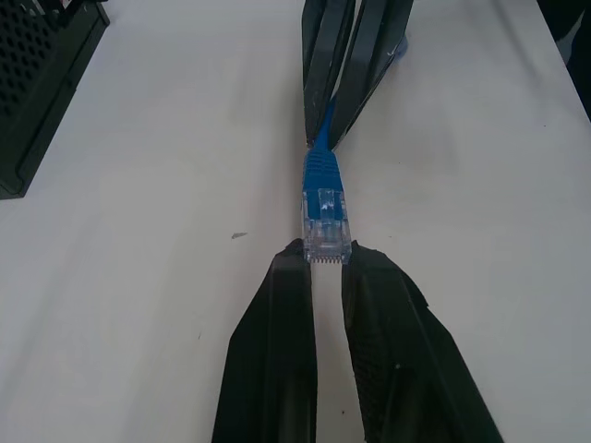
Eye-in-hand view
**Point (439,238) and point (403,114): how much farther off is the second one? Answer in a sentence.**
Subtracting the depth of point (439,238) from that of point (403,114) gives 4.4 centimetres.

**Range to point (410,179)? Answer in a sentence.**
Relative to the camera, point (410,179) sits at a depth of 17.2 centimetres.

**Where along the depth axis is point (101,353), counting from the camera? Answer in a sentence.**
Measured from the camera, point (101,353) is 13.6 centimetres away.

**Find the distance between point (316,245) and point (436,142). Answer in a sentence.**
Between point (316,245) and point (436,142), the distance is 12.2 centimetres.

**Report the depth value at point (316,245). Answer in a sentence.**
From the viewpoint of this photo, point (316,245) is 9.2 centimetres away.

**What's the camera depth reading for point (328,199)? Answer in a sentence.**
The camera is separated from point (328,199) by 10.4 centimetres.

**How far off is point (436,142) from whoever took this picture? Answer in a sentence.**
The z-distance from the camera to point (436,142) is 18.4 centimetres.

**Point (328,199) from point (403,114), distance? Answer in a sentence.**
Going straight from point (328,199) to point (403,114) covers 11.7 centimetres.

